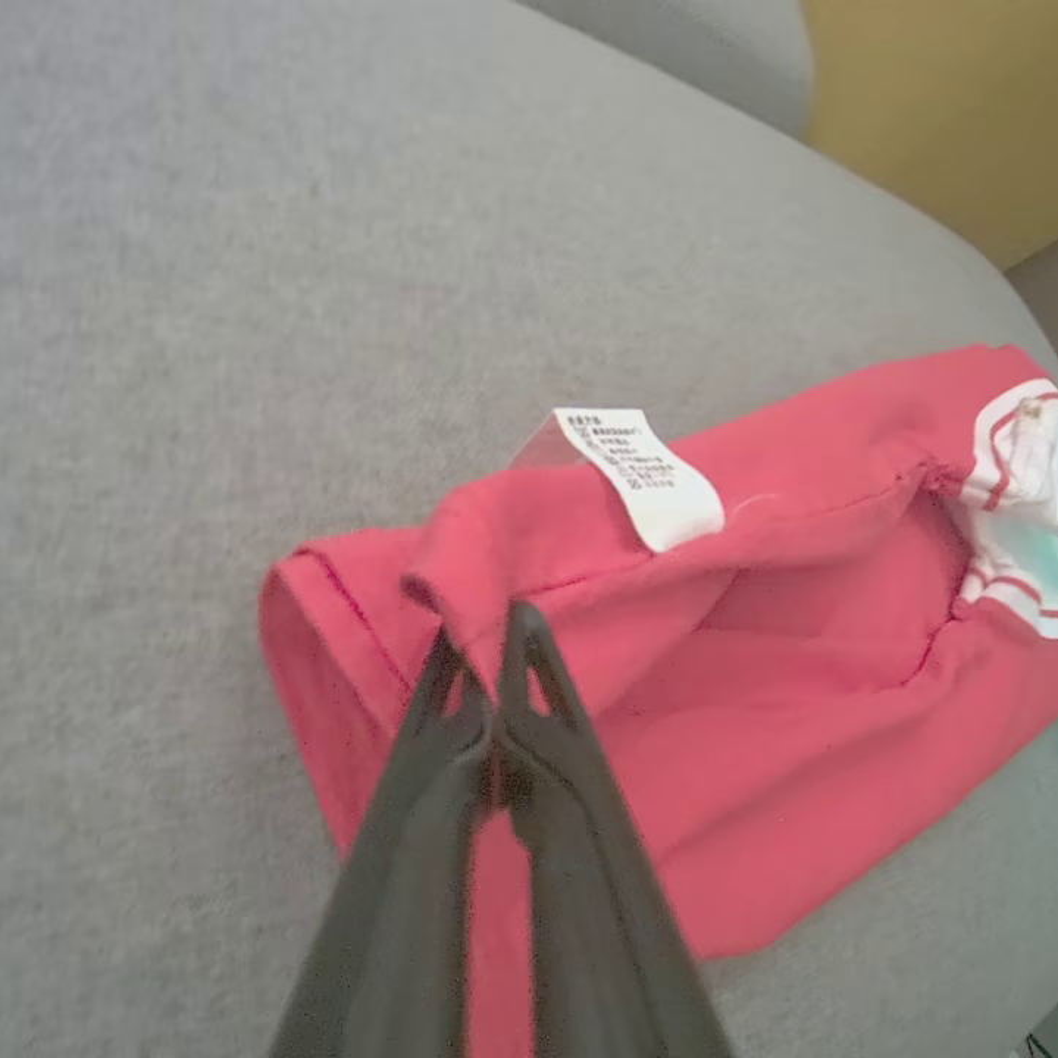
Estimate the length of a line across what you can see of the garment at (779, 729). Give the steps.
Real span ≈ 13.5 cm
Endpoints: (697, 435), (826, 898)
Span in the image = √((826 - 697)² + (898 - 435)²) = 481 px
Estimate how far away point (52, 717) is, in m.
0.125
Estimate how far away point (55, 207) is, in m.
0.155
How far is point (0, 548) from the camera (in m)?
0.128
